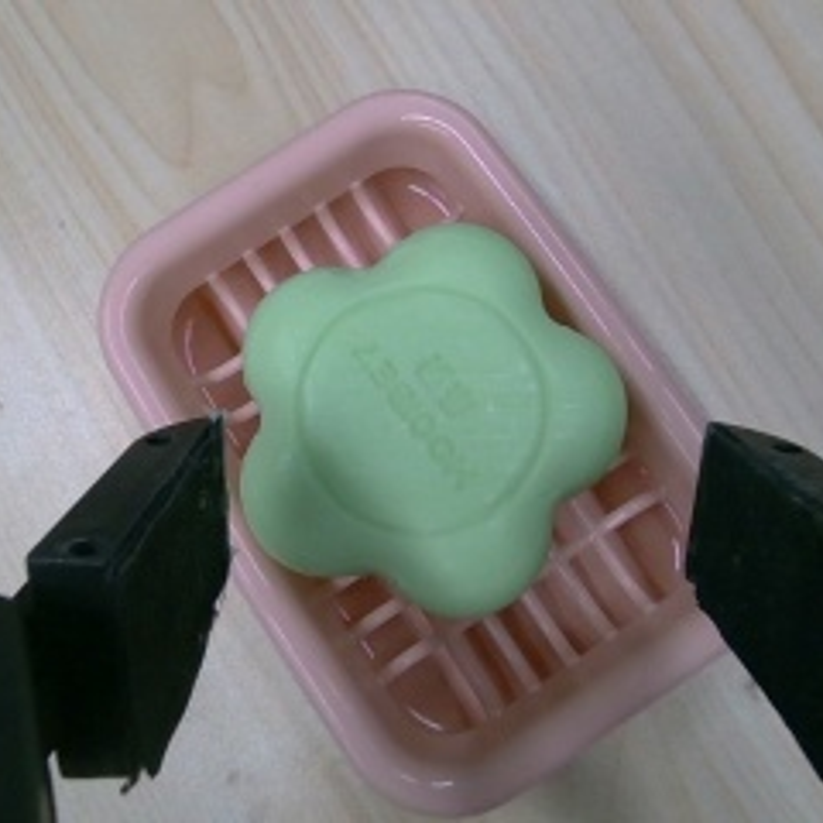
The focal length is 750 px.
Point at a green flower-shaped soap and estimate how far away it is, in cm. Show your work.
Location: (440, 402)
Edges: (248, 355), (605, 465)
Size in pixels = √((605 − 248)² + (465 − 355)²) = 374 px
Actual size ≈ 6.0 cm
Depth = focal length × actual size ÷ size in pixels = 750 × 6.0 ÷ 374 = 12.0 cm
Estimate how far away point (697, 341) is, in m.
0.167
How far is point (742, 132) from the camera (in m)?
0.172
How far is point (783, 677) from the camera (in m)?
0.080
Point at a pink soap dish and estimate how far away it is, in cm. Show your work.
Location: (464, 704)
Edges: (258, 166), (612, 726)
Size in pixels = √((612 − 258)² + (726 − 166)²) = 663 px
Actual size ≈ 12.0 cm
Depth = focal length × actual size ÷ size in pixels = 750 × 12.0 ÷ 663 = 13.6 cm
